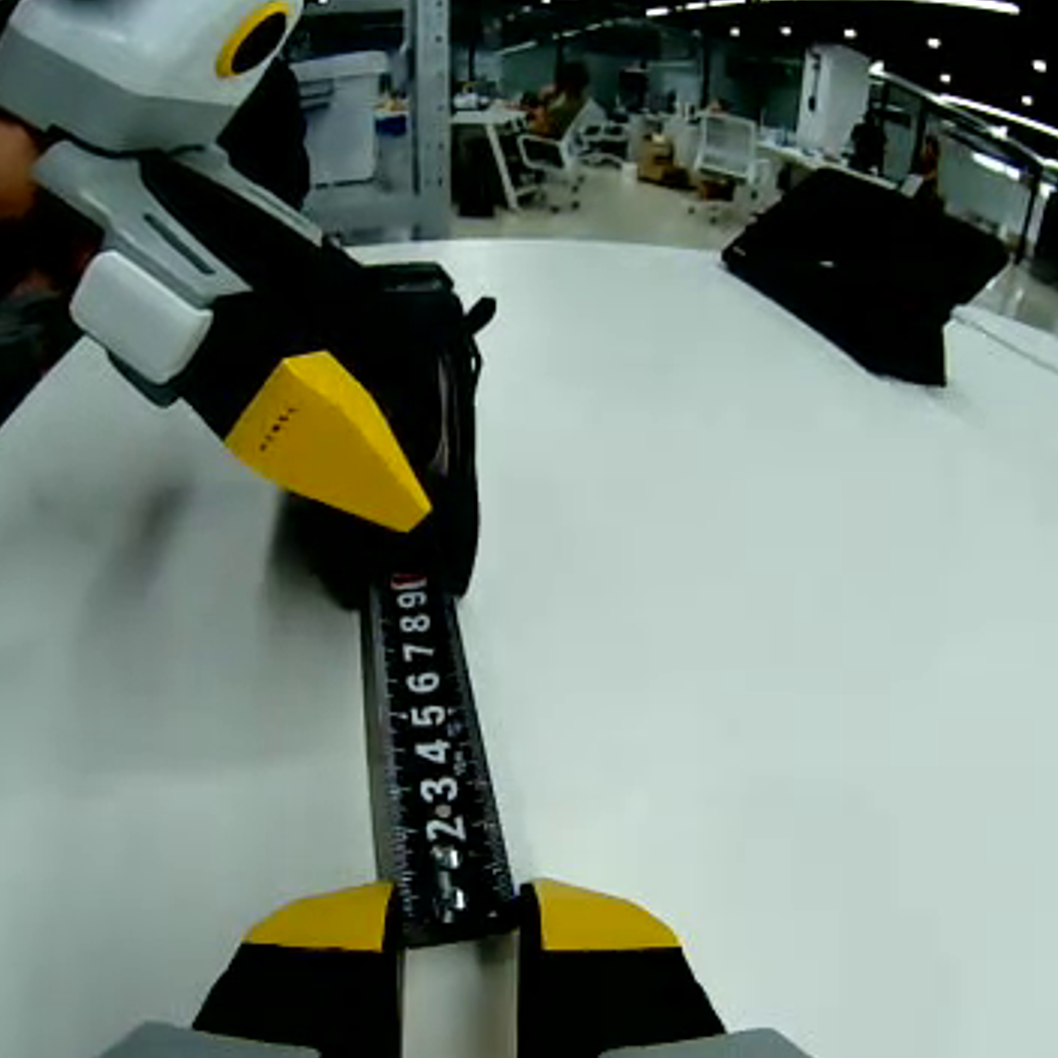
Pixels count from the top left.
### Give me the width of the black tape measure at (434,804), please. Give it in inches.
0.9 inches

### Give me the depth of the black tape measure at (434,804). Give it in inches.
4.9 inches

